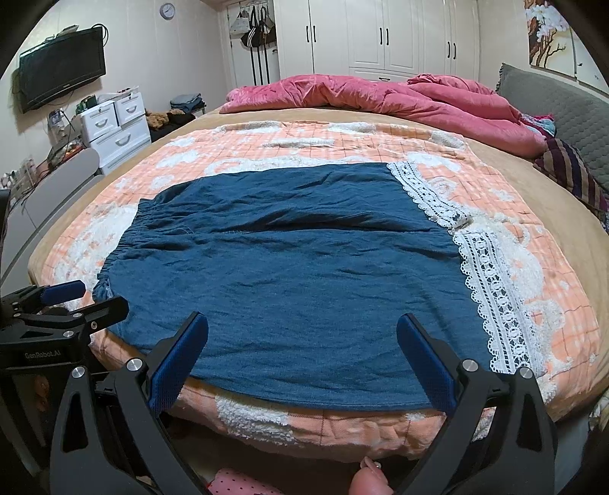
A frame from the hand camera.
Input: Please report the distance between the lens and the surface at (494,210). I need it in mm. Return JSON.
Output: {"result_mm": 303}
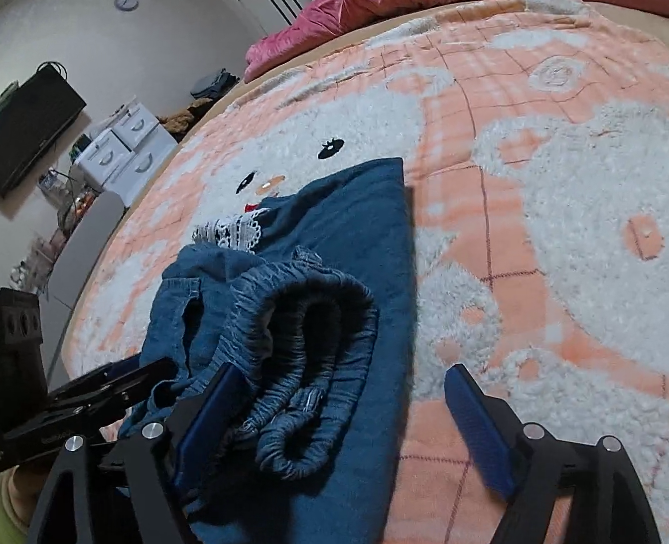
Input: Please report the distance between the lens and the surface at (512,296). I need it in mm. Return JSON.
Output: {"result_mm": 108}
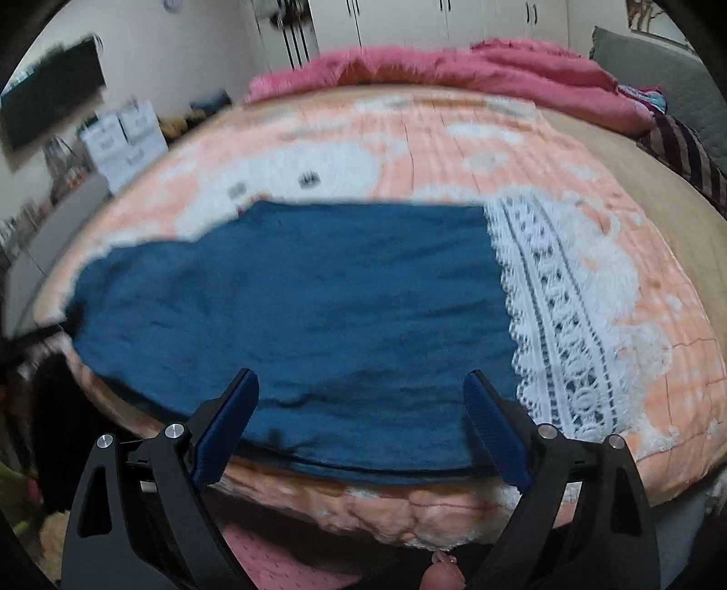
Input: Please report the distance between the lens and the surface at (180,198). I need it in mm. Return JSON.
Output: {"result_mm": 386}
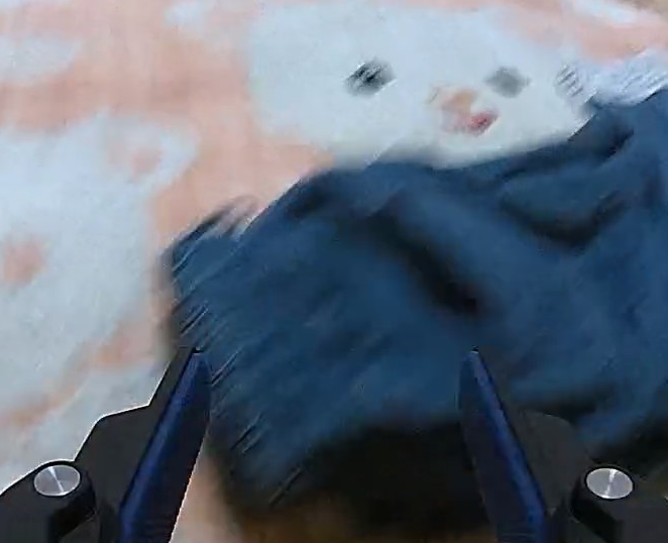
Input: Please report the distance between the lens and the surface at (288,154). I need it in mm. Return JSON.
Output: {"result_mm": 349}
